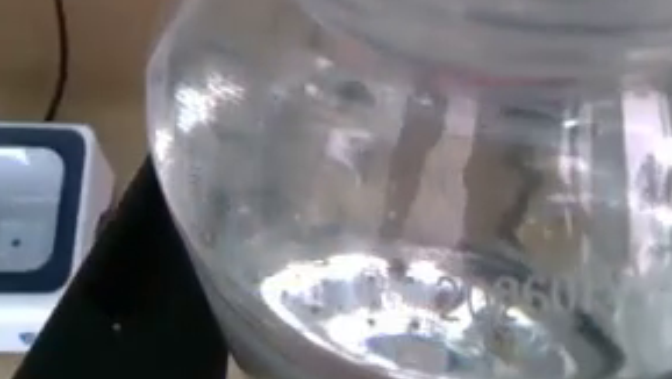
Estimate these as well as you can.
Identify the one closer to the camera: point [12, 194] or point [89, 5].
point [12, 194]
Find the depth of point [5, 52]. In cm, please.
50.4 cm
How far do you reckon point [89, 5] is from point [119, 138] in cm?
10.6 cm
How far is point [43, 36] away from point [1, 152] in cm?
13.7 cm
please estimate depth for point [43, 36]
In cm, please.
51.1 cm
Where along the depth axis is point [82, 84], counting from the camera in cm?
49.9 cm
